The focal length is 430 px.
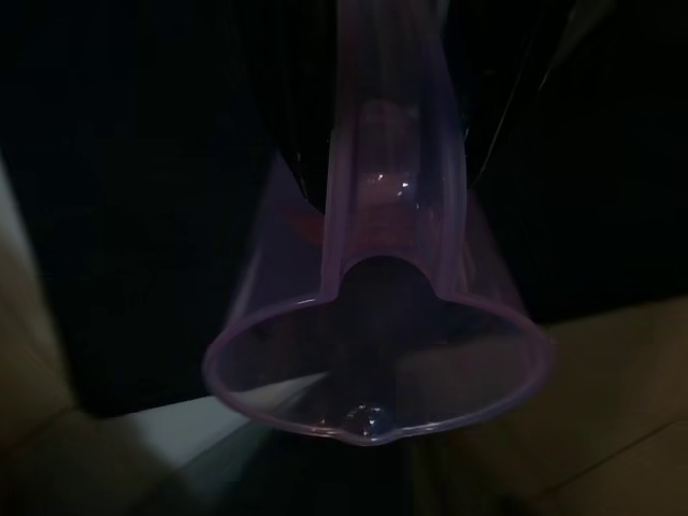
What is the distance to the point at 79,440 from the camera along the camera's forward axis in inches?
32.70

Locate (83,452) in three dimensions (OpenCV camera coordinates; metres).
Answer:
(-0.518, 0.372, 0.834)

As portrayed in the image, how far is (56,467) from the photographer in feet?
2.743

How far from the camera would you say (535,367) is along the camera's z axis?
0.158 m

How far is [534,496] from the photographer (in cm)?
81.6

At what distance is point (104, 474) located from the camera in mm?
838

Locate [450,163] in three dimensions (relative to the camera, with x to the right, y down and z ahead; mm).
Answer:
(18, -18, 77)

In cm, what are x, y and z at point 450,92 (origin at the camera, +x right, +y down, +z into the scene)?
(1.8, -3.0, 7.6)

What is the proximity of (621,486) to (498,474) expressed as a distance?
23.4 cm

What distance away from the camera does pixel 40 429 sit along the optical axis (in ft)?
2.716

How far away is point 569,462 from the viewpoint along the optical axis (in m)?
0.806

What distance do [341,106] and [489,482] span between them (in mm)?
895

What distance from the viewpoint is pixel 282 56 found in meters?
0.066

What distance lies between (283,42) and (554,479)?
0.957m

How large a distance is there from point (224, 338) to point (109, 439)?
2.913 feet

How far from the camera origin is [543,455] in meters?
0.803

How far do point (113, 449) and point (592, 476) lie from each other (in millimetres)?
922
